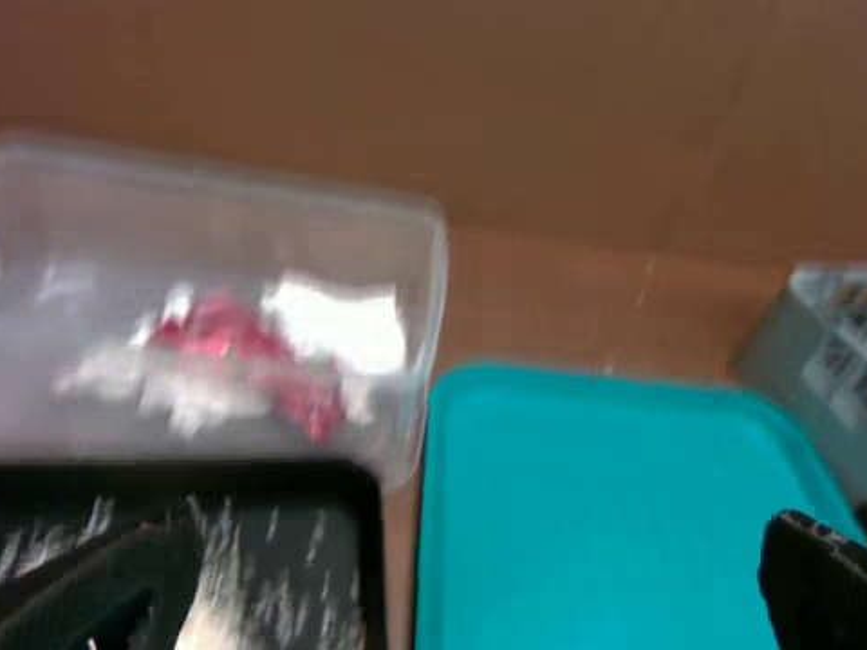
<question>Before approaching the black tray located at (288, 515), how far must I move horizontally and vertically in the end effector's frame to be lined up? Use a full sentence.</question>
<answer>It's 0.115 m to the left and 0.181 m down in the gripper's frame.</answer>
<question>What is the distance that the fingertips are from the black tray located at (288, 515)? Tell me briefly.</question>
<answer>The fingertips are 0.287 m from the black tray.</answer>
